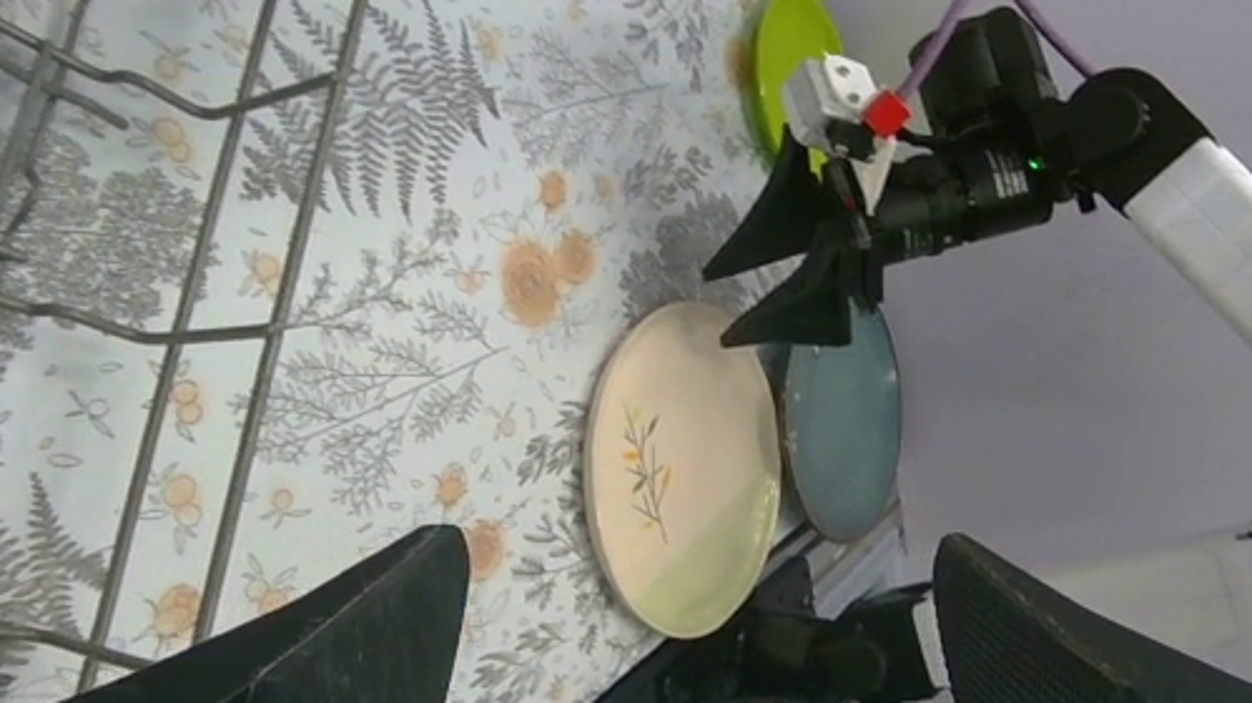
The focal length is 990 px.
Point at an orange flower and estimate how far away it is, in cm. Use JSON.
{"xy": [528, 267], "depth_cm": 52.0}
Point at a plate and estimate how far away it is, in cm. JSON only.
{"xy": [683, 440], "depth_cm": 63.8}
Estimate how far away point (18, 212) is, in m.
0.309
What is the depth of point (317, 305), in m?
0.412
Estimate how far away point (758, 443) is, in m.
0.711
